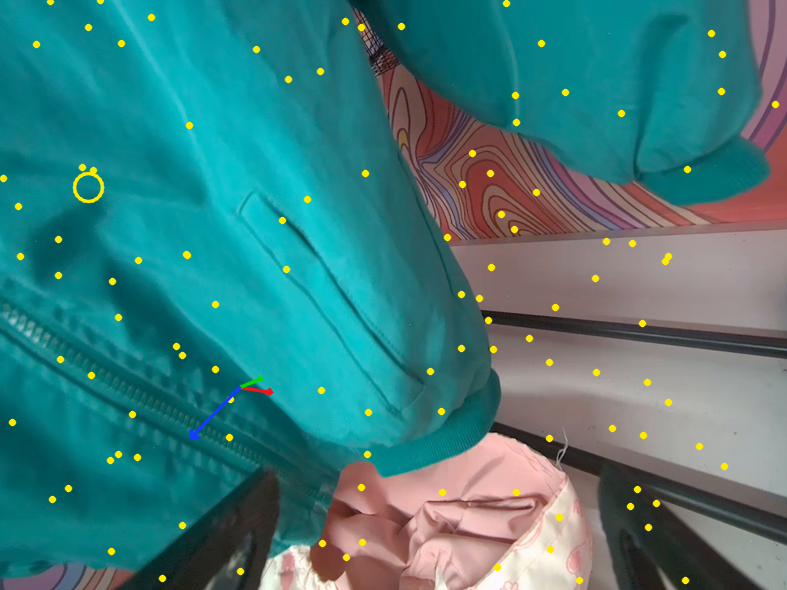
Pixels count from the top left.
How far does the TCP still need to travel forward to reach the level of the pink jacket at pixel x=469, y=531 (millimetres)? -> 103 millimeters
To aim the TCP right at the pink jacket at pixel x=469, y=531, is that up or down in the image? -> down
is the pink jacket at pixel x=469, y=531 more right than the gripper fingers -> yep
